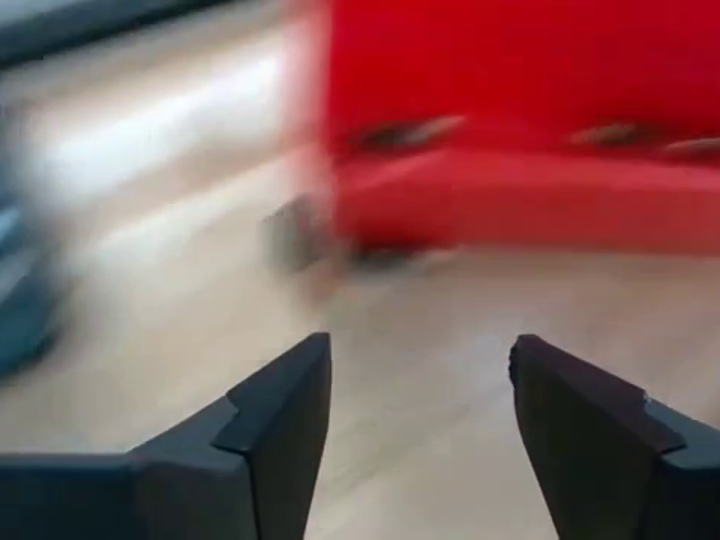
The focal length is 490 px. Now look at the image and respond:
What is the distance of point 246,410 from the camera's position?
2.73 inches

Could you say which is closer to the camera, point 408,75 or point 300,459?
point 300,459

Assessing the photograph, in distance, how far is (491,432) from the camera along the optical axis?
22.3 cm

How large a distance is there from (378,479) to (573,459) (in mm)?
151

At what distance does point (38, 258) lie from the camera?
0.19 metres

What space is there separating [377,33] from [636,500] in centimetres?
22.1

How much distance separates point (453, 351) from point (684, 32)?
18.5 cm

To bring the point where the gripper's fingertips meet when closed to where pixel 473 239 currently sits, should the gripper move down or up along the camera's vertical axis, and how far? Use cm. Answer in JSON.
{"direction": "up", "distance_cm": 3.5}

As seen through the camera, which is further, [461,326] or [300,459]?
[461,326]

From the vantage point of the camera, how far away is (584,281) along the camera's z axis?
25.0cm

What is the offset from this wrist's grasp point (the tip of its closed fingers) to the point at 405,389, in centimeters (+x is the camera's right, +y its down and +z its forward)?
(0.6, 3.5, 11.5)

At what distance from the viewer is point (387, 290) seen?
0.772 feet

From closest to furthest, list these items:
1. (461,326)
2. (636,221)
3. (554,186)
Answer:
1. (554,186)
2. (636,221)
3. (461,326)

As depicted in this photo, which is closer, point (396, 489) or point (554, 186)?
point (554, 186)

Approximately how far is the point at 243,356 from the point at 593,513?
17.1cm

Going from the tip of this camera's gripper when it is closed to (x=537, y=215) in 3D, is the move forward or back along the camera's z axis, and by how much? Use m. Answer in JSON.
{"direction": "forward", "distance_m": 0.091}

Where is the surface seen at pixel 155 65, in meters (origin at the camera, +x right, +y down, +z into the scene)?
(-0.105, -0.105, 0.254)

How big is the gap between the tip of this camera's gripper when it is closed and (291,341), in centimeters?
12.4

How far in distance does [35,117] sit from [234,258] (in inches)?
4.57

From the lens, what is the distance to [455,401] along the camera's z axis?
0.23 meters

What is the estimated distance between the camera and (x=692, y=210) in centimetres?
18.9

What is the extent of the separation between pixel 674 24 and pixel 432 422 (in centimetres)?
21.5

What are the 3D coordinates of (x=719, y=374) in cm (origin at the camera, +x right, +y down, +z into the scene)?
(19.0, 5.5, 24.6)

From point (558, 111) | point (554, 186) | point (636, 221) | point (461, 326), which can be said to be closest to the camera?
point (554, 186)

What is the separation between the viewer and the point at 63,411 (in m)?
0.20

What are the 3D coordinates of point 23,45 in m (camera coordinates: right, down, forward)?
(-0.161, -0.108, 0.239)

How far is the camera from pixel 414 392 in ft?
0.73
